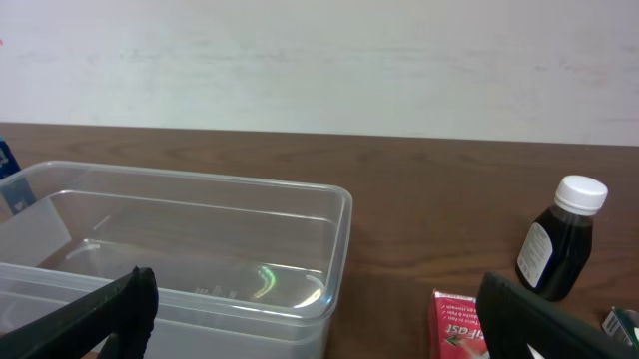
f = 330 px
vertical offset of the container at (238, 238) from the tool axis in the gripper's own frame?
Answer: down by 12.0 cm
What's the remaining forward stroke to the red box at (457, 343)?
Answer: 8.4 cm
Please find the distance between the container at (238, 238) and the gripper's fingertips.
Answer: 24.7 cm
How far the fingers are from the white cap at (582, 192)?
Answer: 25.3 cm
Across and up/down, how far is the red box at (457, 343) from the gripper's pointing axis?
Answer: right by 9.7 cm, then down by 12.5 cm
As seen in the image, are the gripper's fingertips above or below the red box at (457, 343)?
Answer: above
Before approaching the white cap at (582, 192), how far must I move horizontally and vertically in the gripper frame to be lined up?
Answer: right by 20.2 cm, then down by 4.1 cm
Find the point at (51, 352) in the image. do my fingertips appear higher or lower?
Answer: higher
